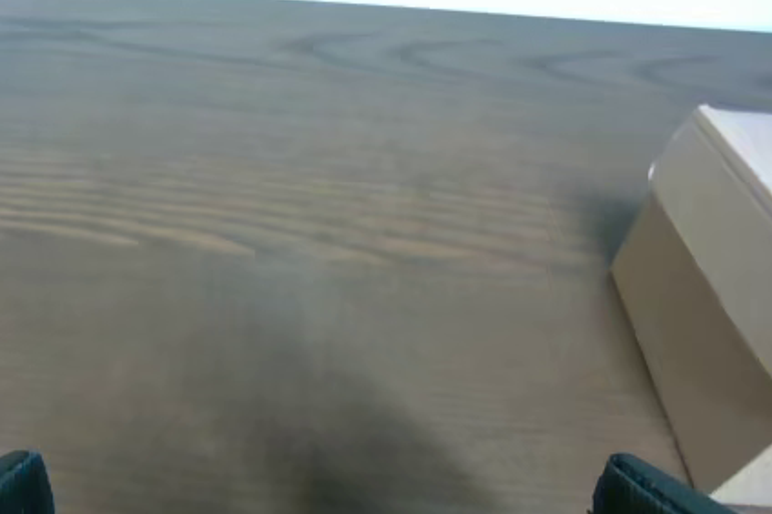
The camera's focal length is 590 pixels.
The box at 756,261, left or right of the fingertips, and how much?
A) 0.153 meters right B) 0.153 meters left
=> A
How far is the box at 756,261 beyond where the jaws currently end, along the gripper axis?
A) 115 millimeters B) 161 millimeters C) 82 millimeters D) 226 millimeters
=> A
